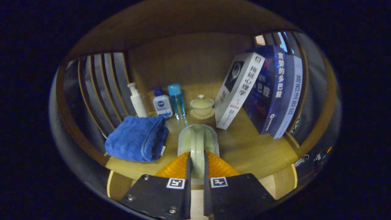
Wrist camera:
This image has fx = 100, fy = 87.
- Tell me how far it is between the lidded cup at [202, 106] and the books at [262, 91]. Use mm. Just the number.
= 184
- How far does the squat tube at [162, 104] lie from the point of view of this shot? Use mm. Just the number.
= 340
- The books at [262, 91] is it farther from camera than the white pump bottle at [136, 100]?
= no
- Give me the range from the camera to the lidded cup at [202, 106]. Use mm. Just the number.
= 306
- quick q: the surface at [196, 88] under 600 mm from the cam?
= yes
- From this vantage point, how far off is the surface at [218, 135]? Use mm. Just the number.
= 270
- please estimate depth for the tabletop at [244, 147]
Use mm. Just the number.
= 217
